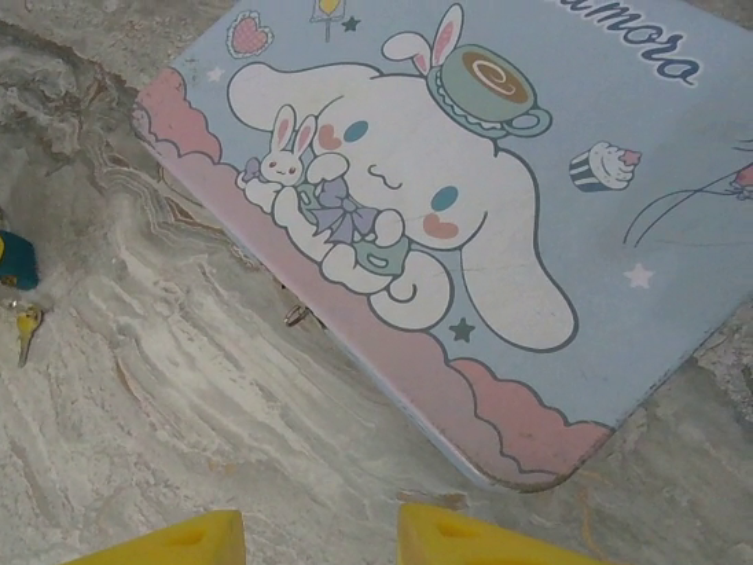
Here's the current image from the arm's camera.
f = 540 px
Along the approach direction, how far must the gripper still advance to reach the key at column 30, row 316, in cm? Still 16.5 centimeters.
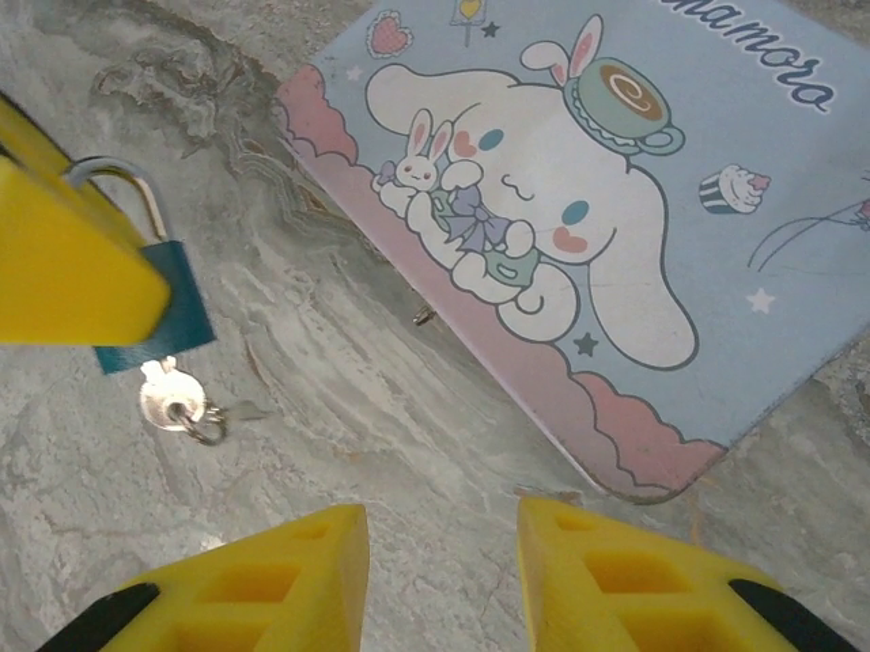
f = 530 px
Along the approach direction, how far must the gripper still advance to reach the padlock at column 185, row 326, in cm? Still 3.7 centimeters.
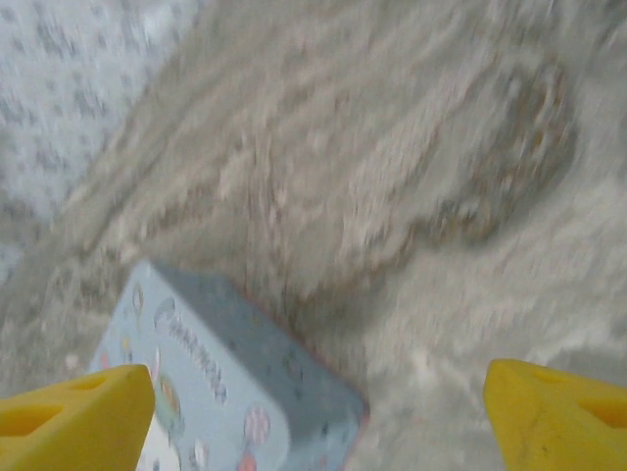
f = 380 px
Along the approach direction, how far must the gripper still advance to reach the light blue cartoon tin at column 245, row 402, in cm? Still 6.0 centimeters.
